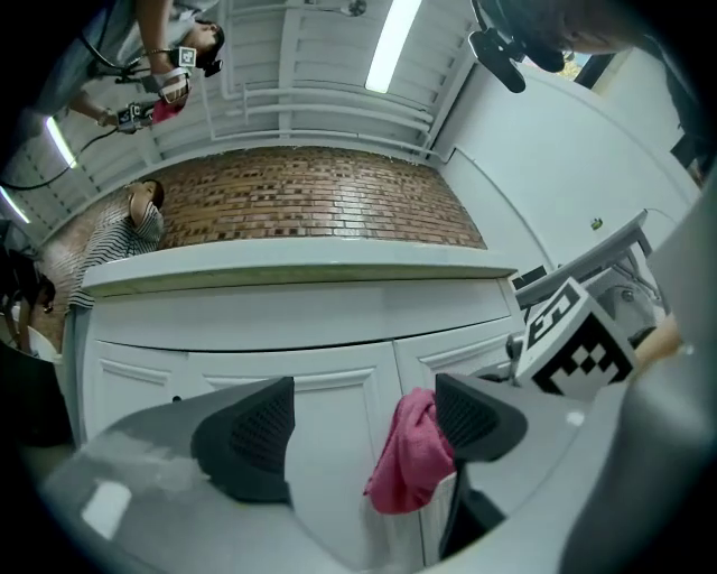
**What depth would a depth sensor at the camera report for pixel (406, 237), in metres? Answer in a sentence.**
Relative to the camera, pixel (406, 237) sits at a depth of 0.973 m.

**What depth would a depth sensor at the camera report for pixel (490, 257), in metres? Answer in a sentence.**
Relative to the camera, pixel (490, 257) sits at a depth of 0.309 m.

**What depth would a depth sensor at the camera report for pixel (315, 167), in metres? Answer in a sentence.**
Relative to the camera, pixel (315, 167) sits at a depth of 1.091 m.

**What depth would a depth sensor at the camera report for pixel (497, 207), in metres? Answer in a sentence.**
Relative to the camera, pixel (497, 207) sits at a depth of 1.040 m.

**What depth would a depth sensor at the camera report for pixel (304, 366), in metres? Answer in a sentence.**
Relative to the camera, pixel (304, 366) sits at a depth of 0.196 m.

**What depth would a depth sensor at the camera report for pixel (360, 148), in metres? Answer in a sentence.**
Relative to the camera, pixel (360, 148) sits at a depth of 1.360 m.

